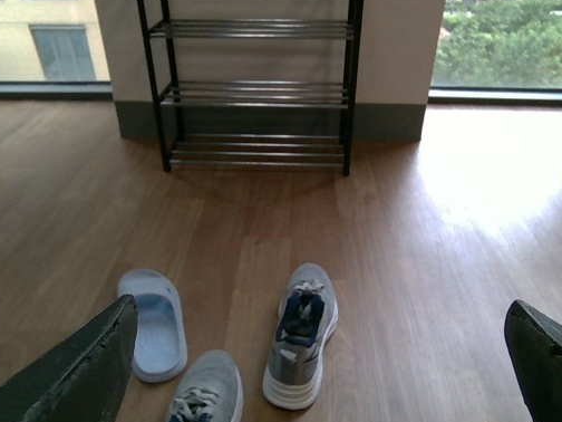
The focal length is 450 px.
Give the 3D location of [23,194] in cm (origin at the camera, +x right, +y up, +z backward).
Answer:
(-64.5, 4.1, -111.4)

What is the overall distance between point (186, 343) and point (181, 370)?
0.063m

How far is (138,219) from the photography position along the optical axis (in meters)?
1.015

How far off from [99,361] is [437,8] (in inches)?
51.15

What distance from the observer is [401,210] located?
1.040 meters

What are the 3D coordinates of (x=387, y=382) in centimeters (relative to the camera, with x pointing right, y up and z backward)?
(15.9, -25.5, -65.6)

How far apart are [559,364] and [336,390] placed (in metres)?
0.613

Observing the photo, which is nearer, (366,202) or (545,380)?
(545,380)

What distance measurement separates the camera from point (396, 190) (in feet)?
3.657

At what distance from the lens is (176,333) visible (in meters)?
0.705

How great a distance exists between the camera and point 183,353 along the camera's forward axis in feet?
2.218

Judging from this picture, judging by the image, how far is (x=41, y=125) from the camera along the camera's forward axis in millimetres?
1493

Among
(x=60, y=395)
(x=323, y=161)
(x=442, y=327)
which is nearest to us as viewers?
(x=60, y=395)

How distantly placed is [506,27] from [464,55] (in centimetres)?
17.4

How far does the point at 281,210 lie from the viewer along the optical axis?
40.97 inches

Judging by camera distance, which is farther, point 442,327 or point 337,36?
point 337,36

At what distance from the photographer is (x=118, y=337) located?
88mm

